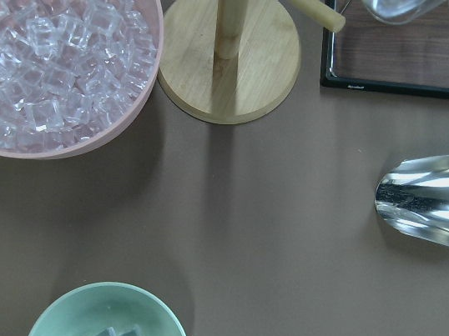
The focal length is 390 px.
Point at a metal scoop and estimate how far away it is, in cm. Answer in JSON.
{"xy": [425, 201], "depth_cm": 36.4}
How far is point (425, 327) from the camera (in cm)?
37.3
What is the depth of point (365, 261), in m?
0.380
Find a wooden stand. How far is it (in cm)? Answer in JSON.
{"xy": [229, 57], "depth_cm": 38.7}
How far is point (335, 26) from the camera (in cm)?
22.6
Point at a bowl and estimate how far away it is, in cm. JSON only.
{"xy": [58, 330], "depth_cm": 33.9}
